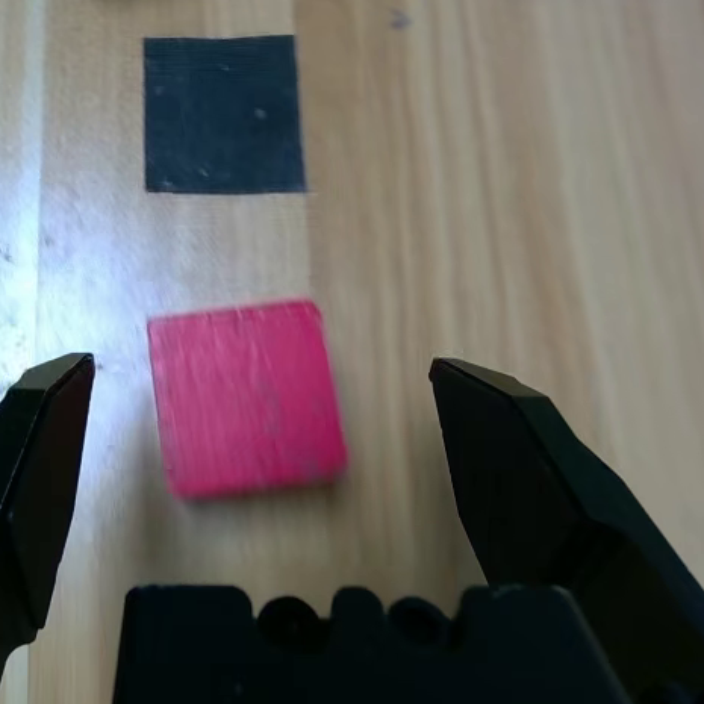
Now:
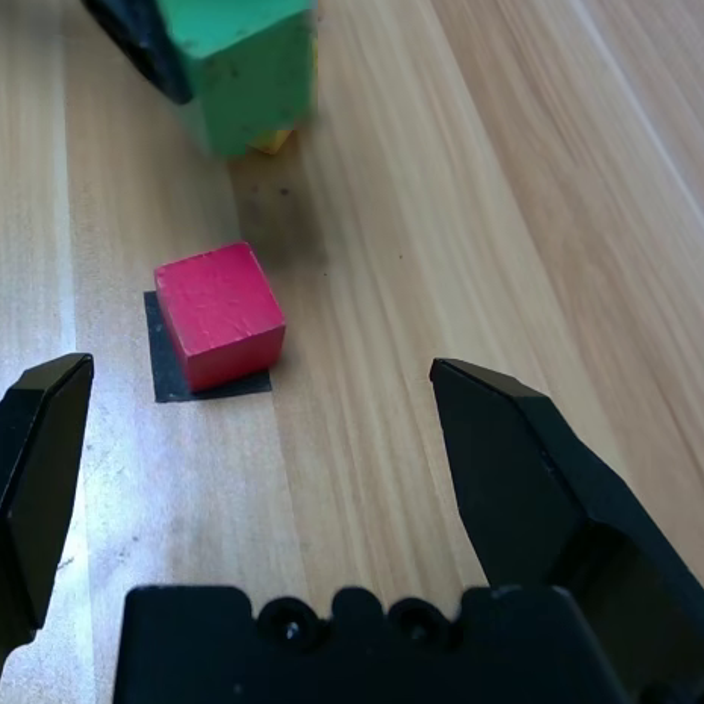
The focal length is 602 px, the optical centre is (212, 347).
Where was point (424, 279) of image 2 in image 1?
[539, 62]
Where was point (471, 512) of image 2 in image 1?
on the gripper
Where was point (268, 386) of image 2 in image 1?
[301, 186]
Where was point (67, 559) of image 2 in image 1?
[7, 381]
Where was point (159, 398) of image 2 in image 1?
[150, 186]
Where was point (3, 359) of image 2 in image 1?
out of view
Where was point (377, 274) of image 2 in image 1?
[473, 49]
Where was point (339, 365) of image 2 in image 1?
[402, 168]
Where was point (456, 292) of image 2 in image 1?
[581, 86]
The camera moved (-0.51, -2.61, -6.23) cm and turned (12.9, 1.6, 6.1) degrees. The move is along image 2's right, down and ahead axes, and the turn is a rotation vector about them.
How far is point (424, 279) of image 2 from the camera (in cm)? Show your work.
Match in image 1: (539, 62)
Lens distortion: small
Without the rotation = (539, 62) rotated by (-12.9, -1.6, -6.1) degrees = (471, 188)
Disparity in y = 188 - 279 = -91 px
Pixels from centre = 188 - 347 = -159 px
Depth = (focal length * move down - pixels from centre * move ahead) / disparity = (602 * (-2.61) - (-159) * (-6.23)) / (-91) = (-1571.22 - 990.57) / (-91) = -2561.79 / (-91) = 28.2 cm
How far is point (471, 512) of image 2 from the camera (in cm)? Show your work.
Match in image 1: it moves with the camera, so can't triangulate
Estimated depth ~ 11.0 cm
